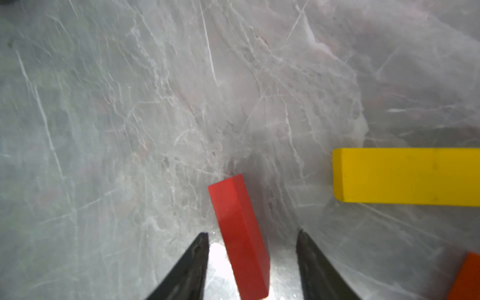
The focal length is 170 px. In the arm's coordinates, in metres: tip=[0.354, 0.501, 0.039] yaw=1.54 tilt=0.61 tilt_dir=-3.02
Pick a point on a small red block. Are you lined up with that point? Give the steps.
Small red block: at (240, 233)
Going straight down, the gripper lands at: (247, 242)
Offset right in the picture ≈ -0.003 m
Offset up in the picture ≈ 0.006 m
Picture right, in the arm's axes = (cos(yaw), sin(yaw)) = (cos(1.54), sin(1.54)) = (0.031, 1.000)
Picture up, in the arm's axes = (-sin(yaw), cos(yaw)) = (-1.000, 0.031)
Move = offset right × picture right + offset up × picture up = -0.003 × (0.031, 1.000) + 0.006 × (-1.000, 0.031) = (-0.006, -0.003) m
Goal = tip + move = (0.354, 0.501) + (-0.006, -0.003) = (0.348, 0.498) m
Distance to move = √((-0.006)² + (-0.003)²) = 0.007 m
Lined up (within 0.02 m)? 0.007 < 0.02, so yes
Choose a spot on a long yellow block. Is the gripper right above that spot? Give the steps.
Long yellow block: at (405, 176)
Going straight down, the gripper lands at: (247, 242)
Offset right in the picture ≈ 0.090 m
Offset up in the picture ≈ 0.035 m
Picture right, in the arm's axes = (cos(yaw), sin(yaw)) = (cos(1.54), sin(1.54)) = (0.031, 1.000)
Picture up, in the arm's axes = (-sin(yaw), cos(yaw)) = (-1.000, 0.031)
Move = offset right × picture right + offset up × picture up = 0.090 × (0.031, 1.000) + 0.035 × (-1.000, 0.031) = (-0.032, 0.091) m
Goal = tip + move = (0.354, 0.501) + (-0.032, 0.091) = (0.322, 0.592) m
Distance to move = √((-0.032)² + 0.091²) = 0.096 m
Lined up (within 0.02 m)? 0.096 ≥ 0.02, so no
